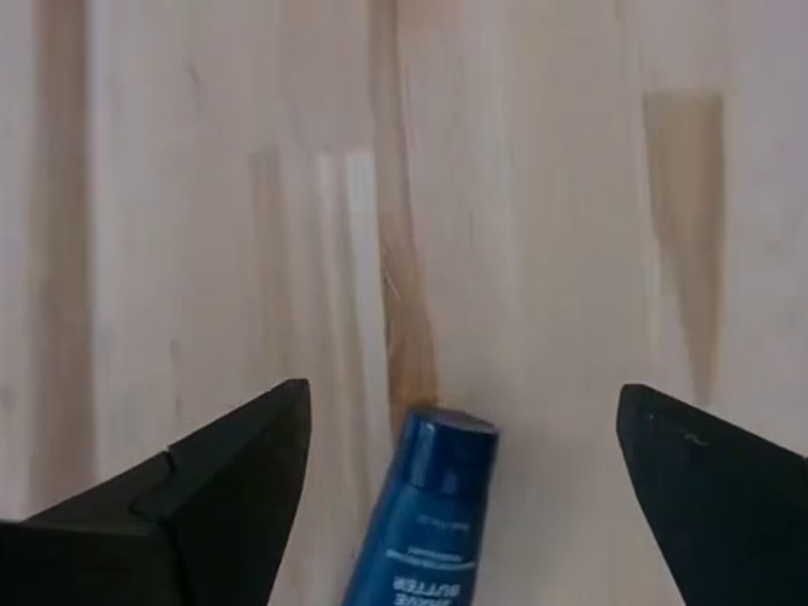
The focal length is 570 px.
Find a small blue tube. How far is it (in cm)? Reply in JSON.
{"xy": [424, 521], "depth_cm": 15.6}
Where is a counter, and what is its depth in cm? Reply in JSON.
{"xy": [552, 208], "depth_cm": 19.1}
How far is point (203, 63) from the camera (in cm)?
18.1
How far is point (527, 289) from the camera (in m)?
0.188
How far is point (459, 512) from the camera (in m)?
0.156
